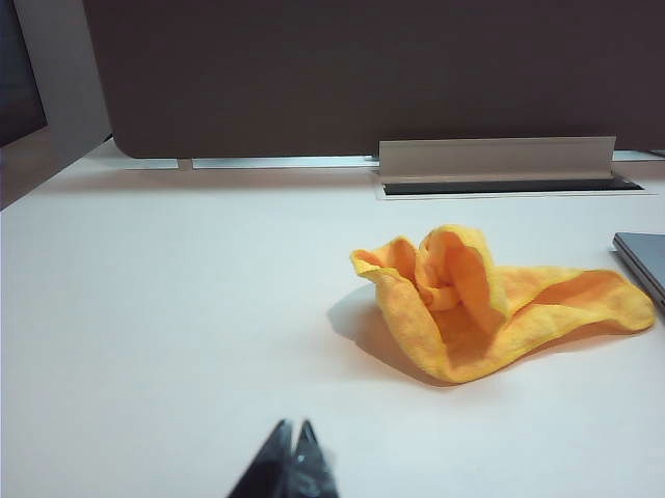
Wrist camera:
(1) What's the depth of the yellow rag at (488, 301) in this frame? (in mm) Leave out the unit.
Solution: 339
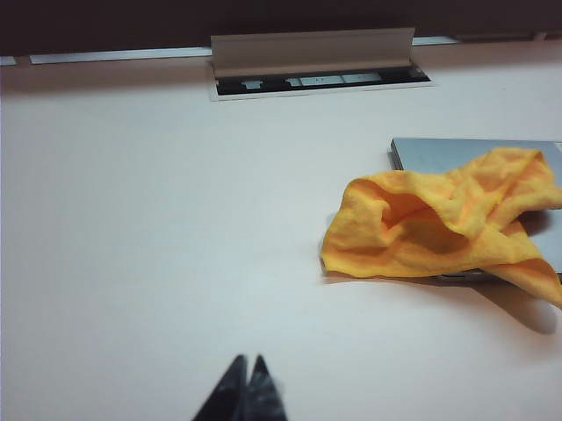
(2) What's the depth of point (192, 76) in this frame? (in mm) Leave out the unit.
Solution: 691
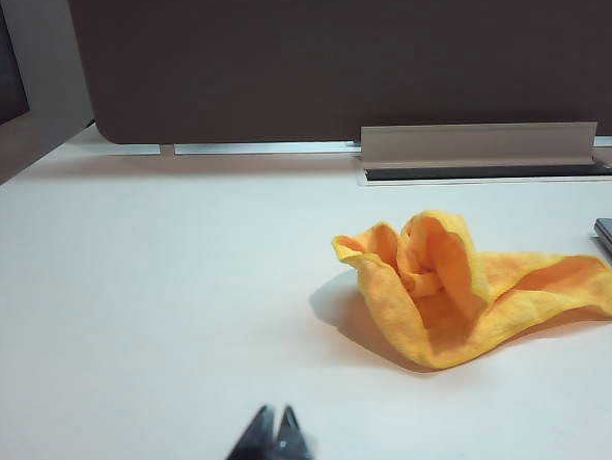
(3) What's the depth of point (244, 99) in this frame? (in mm) Leave out the unit.
Solution: 756
